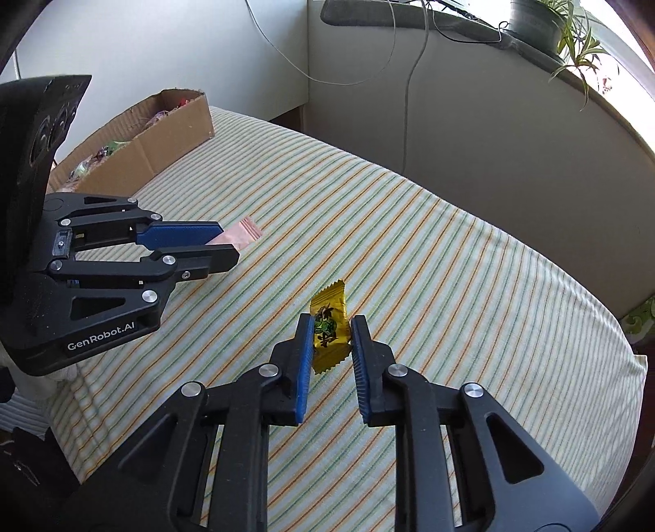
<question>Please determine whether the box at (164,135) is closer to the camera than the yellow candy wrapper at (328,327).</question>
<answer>nope</answer>
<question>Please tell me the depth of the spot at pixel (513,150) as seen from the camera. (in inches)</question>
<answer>14.6 in</answer>
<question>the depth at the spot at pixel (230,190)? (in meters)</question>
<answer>0.217 m</answer>
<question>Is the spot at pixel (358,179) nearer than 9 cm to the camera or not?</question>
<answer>nope</answer>
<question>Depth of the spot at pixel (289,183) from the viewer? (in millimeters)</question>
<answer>220 mm</answer>
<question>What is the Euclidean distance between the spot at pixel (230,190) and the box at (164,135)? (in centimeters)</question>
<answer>11.7 cm</answer>
